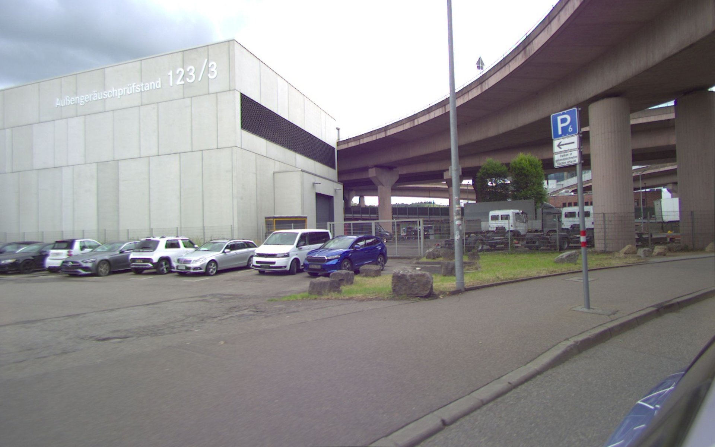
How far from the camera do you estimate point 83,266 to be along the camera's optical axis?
50.3ft

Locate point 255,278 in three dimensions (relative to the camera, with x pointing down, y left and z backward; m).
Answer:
(2.21, 3.80, -14.44)

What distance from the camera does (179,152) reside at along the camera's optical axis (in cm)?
3047

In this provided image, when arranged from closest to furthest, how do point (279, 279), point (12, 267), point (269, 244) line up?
point (279, 279) < point (269, 244) < point (12, 267)

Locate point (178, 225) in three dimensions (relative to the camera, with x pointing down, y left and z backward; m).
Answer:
(0.54, 14.33, -30.36)

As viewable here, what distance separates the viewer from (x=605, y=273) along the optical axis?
982cm

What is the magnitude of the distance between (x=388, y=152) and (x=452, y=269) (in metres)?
38.8

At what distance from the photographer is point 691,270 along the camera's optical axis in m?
10.3

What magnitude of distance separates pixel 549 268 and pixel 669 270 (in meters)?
3.23

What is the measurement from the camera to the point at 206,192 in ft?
97.2

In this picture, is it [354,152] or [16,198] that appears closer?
[16,198]

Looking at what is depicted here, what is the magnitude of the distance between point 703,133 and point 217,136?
3189 cm

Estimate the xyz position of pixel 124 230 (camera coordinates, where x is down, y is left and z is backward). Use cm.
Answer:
(95, 1990, -3217)

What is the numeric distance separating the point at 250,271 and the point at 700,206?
25169 millimetres

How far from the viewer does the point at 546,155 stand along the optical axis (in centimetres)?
5697

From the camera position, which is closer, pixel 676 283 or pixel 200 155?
pixel 676 283

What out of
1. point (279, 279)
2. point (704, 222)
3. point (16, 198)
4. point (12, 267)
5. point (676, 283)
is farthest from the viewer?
point (16, 198)

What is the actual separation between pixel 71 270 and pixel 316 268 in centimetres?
1040

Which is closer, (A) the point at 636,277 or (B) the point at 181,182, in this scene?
(A) the point at 636,277

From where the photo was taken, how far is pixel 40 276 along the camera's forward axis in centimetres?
1599

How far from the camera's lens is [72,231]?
34092 millimetres

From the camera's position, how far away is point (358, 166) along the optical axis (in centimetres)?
5703

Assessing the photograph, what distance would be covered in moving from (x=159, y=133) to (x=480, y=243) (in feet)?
89.0
